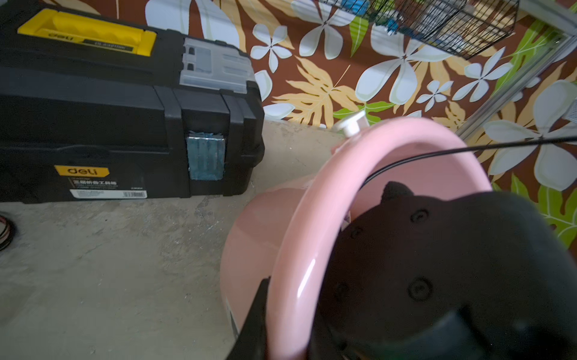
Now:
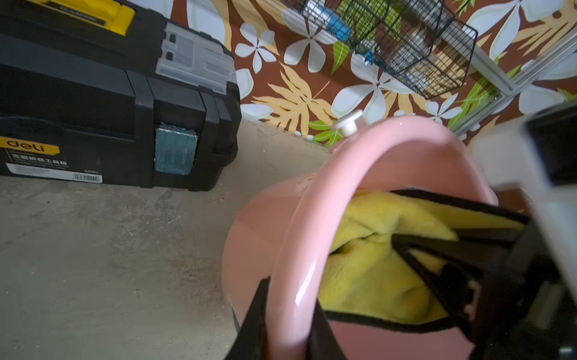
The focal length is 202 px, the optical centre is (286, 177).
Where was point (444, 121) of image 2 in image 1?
[490, 83]
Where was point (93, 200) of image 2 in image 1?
[141, 214]
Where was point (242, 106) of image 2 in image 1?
[264, 107]
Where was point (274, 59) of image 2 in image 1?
[290, 54]
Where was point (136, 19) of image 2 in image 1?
[158, 40]
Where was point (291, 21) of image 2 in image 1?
[302, 11]
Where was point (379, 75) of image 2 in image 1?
[404, 46]
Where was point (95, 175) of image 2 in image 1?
[140, 191]
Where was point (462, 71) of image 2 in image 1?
[508, 18]
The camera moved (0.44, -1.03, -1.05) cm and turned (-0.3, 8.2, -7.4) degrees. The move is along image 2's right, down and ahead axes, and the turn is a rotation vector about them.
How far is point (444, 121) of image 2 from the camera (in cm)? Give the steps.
In image 1: (490, 83)
Lens distortion: small
Corrected for the turn = (490, 83) rotated by (0.3, -8.2, 7.4) degrees = (448, 115)
Parallax in y = 115 − 121 = -6 px, too small to triangulate
Depth by eye ≈ 69.9 cm
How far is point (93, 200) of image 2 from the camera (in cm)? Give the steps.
In image 1: (141, 214)
Lens distortion: small
Corrected for the turn = (141, 214) rotated by (0.3, -8.2, 7.4) degrees = (88, 194)
Parallax in y = 194 − 200 = -6 px, too small to triangulate
Depth by eye ≈ 28.4 cm
